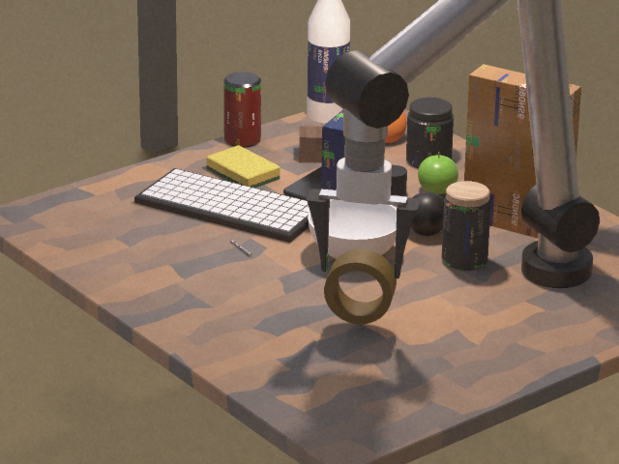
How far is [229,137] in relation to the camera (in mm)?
4030

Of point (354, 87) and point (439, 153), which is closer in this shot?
point (354, 87)

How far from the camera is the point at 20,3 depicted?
6758 mm

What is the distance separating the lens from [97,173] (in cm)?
571.7

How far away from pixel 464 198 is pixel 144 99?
2.32 meters

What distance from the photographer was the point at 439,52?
129.39 inches

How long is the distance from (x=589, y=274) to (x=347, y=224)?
1.342 feet

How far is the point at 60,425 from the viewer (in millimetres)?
4646

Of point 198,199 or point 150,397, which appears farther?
point 150,397

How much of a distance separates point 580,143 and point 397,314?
98.91 inches

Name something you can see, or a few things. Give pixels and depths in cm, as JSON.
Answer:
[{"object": "keyboard", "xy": [227, 204], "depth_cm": 379.5}, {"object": "ball", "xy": [428, 214], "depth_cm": 368.9}]

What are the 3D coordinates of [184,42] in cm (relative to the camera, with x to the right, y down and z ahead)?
(-36.0, -54.6, 650.3)

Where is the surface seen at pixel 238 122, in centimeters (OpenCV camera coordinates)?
(-12.6, -19.5, 400.8)

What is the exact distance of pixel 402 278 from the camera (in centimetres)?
359.9

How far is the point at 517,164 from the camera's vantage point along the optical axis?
3.69 m

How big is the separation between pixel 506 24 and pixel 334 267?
3356 millimetres

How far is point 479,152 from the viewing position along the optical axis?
3.72 m

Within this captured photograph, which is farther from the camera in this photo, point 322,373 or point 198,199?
point 198,199
